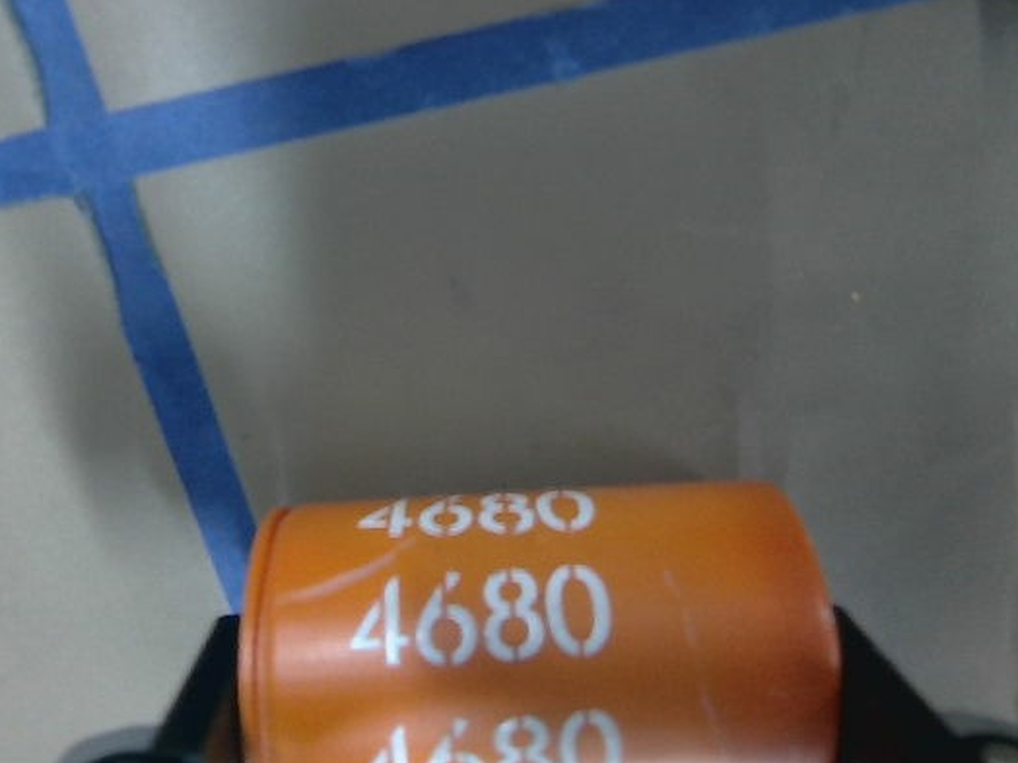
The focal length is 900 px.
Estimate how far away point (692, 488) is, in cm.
13.9
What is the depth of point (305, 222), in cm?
14.1
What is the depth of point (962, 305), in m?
0.149
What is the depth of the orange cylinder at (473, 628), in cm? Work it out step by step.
True span: about 8.0 cm
Opposite edges: (243, 628), (834, 628)
Apparent span = 834 - 243 = 591 px
Depth = focal length * true span / apparent span = 900 * 8.0 / 591 = 12.2 cm
